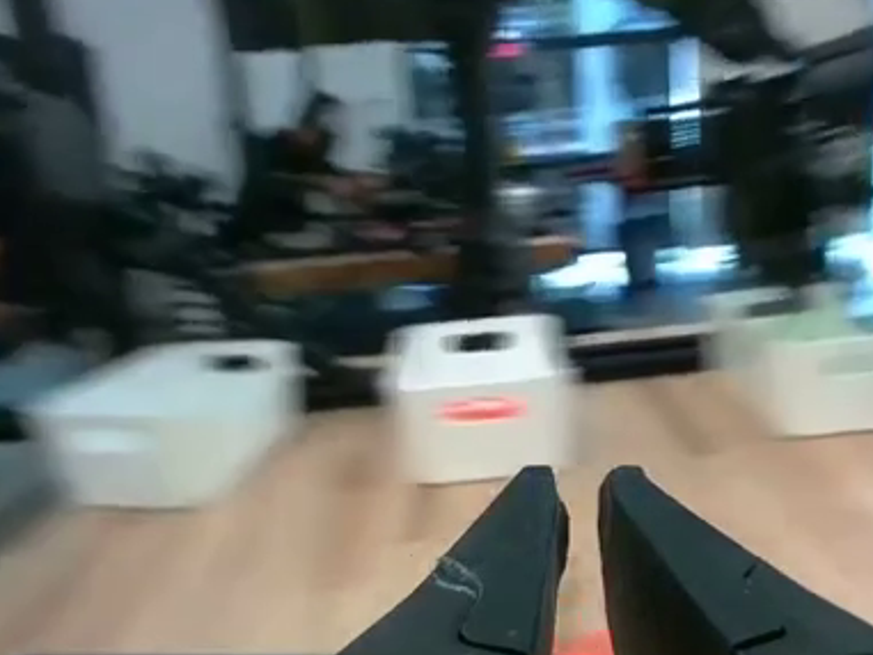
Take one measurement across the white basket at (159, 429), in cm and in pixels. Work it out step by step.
True span ≈ 21.4 cm
Edge pixels: (30, 424), (296, 424)
Span in pixels = 296 - 30 = 266 px
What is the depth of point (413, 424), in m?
0.56
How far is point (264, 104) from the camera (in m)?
2.62
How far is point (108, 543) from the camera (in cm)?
53.0
